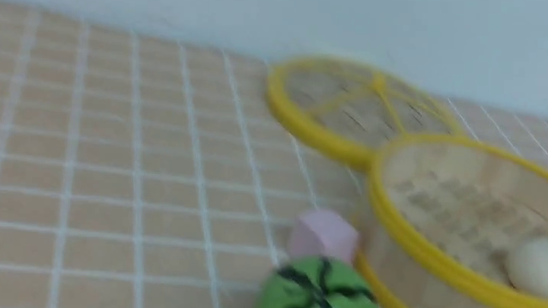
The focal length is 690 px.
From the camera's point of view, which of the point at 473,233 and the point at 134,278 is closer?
the point at 134,278

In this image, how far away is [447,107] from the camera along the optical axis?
831 mm

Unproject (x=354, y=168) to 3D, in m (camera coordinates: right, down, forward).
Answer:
(0.076, 0.013, 0.645)

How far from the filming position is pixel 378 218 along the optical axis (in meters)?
0.485

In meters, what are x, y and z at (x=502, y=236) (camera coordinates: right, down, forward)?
(0.189, 0.068, 0.554)

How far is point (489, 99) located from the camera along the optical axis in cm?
85.4

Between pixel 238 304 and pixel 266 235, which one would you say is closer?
pixel 238 304

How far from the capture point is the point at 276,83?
70.2 cm

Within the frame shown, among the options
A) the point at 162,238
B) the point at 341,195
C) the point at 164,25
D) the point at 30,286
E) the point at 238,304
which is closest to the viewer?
the point at 30,286

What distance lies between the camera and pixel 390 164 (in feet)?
1.791

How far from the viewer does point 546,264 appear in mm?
470

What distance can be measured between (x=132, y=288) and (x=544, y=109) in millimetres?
635

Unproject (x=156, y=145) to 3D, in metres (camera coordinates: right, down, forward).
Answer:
(-0.097, -0.006, 0.583)

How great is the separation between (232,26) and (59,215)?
36.3cm

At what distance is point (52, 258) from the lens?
1.436 feet

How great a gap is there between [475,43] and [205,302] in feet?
1.705

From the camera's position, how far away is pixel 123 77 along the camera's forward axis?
2.217ft

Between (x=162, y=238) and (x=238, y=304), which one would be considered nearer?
(x=238, y=304)

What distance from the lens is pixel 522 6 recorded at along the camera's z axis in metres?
0.795

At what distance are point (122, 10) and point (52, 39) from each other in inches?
3.33

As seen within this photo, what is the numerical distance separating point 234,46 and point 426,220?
1.133 ft

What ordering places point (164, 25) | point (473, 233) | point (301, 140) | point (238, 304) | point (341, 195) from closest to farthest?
1. point (238, 304)
2. point (473, 233)
3. point (341, 195)
4. point (301, 140)
5. point (164, 25)

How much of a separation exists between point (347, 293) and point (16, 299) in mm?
189
